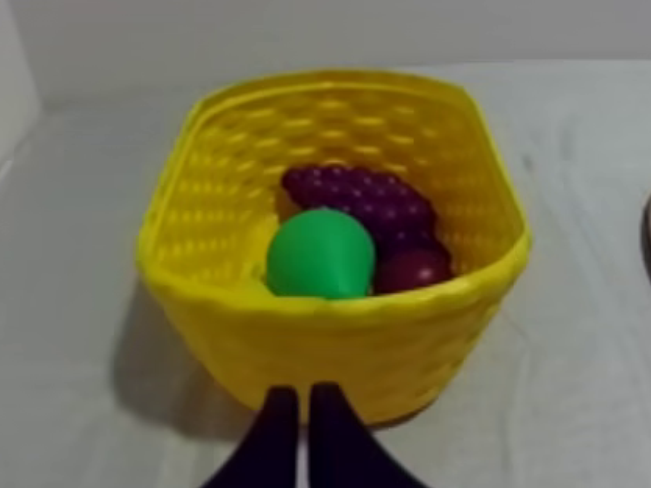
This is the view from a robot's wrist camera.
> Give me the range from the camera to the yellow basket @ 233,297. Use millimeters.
236
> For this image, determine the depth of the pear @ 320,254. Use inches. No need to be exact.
13
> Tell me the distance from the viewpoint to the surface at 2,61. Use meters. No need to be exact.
0.57
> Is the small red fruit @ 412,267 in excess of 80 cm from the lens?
no
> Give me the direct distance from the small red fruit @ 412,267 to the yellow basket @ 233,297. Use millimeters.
137
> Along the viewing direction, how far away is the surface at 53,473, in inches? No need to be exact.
12
